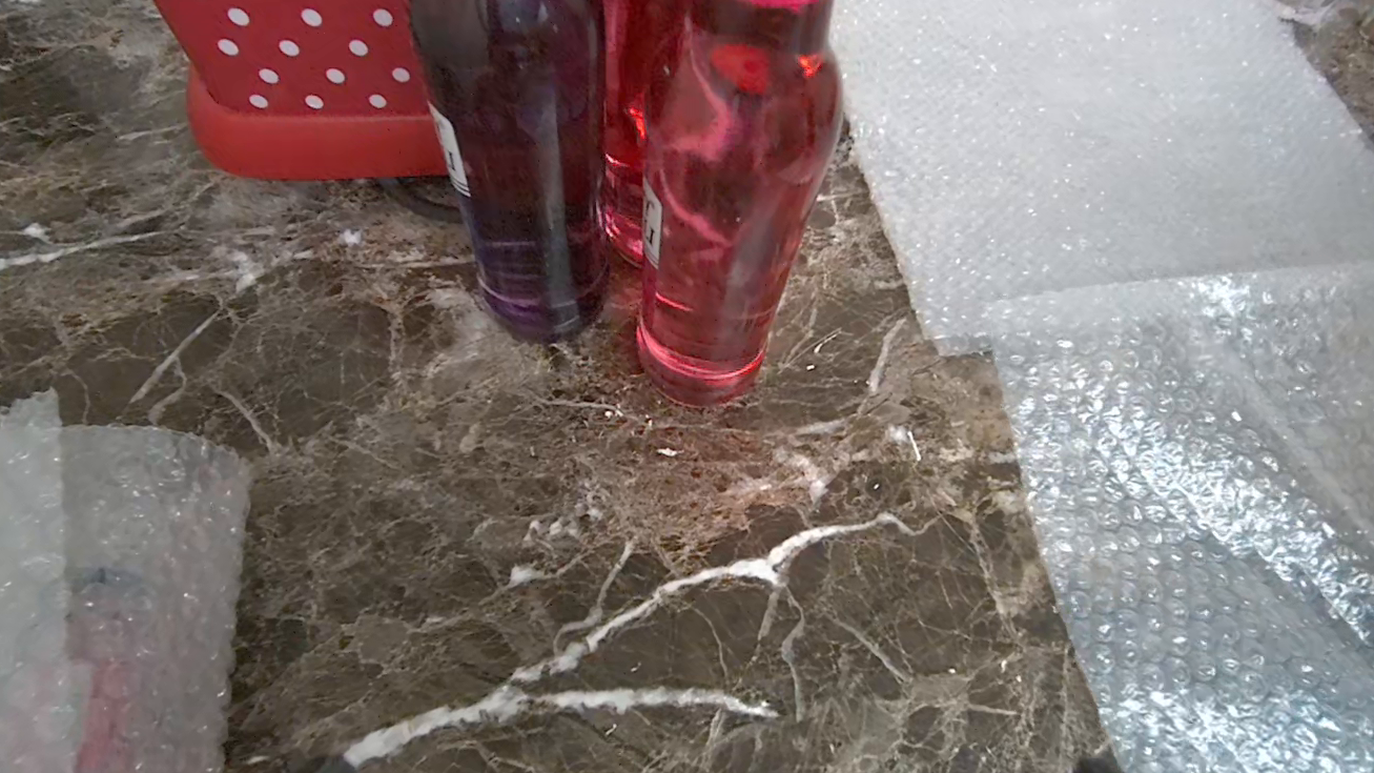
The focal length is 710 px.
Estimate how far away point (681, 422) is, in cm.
28.8
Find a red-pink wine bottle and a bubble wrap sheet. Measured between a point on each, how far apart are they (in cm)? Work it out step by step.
Red-pink wine bottle: at (742, 139), depth ≈ 17.5 cm
Bubble wrap sheet: at (27, 643), depth ≈ 17.8 cm
Difference across the image ≈ 21.6 cm
Depth difference = 17.8 - 17.5 = 0.3 cm
Distance = sqrt(difference across the image^2 + depth difference^2) = sqrt(21.6^2 + 0.3^2) = 21.6 cm
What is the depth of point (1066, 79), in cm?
40.0
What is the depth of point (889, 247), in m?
0.341
